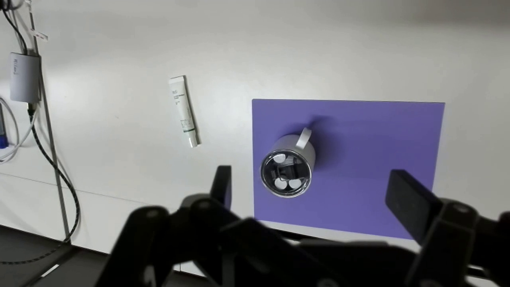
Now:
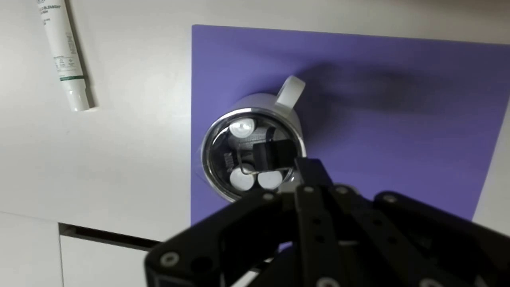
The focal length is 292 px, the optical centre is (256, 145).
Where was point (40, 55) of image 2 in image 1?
[172, 118]
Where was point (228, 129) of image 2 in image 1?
[272, 159]
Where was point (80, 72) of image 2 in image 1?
[193, 127]
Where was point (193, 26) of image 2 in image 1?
[252, 99]
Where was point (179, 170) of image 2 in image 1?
[246, 177]
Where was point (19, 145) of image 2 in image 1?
[159, 166]
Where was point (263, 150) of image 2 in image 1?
[290, 169]
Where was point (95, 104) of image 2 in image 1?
[199, 142]
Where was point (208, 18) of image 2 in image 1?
[260, 96]
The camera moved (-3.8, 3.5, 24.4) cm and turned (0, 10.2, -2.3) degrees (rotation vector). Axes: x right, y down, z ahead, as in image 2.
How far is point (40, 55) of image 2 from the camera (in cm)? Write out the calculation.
In image 1: (172, 118)
Lens distortion: small
Without the rotation = (172, 118) rotated by (0, -10.2, 2.3) degrees = (113, 111)
Parallax in x = 113 - 40 = 73 px
Pixels from centre = 113 - 256 = -143 px
Depth = (focal length × move right - pixels from centre × move ahead) / parallax = (292 × (-3.8) - (-143) × 24.4) / 73 = (-1109.6 - (-3489.2)) / 73 = 2379.6 / 73 = 32.6 cm
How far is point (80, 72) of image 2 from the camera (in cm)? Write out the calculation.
In image 1: (193, 127)
Lens distortion: small
Without the rotation = (193, 127) rotated by (0, -10.2, 2.3) degrees = (137, 122)
Parallax in x = 137 - 80 = 57 px
Pixels from centre = 137 - 256 = -119 px
Depth = (focal length × move right - pixels from centre × move ahead) / parallax = (292 × (-3.8) - (-119) × 24.4) / 57 = (-1109.6 - (-2903.6)) / 57 = 1794 / 57 = 31.5 cm
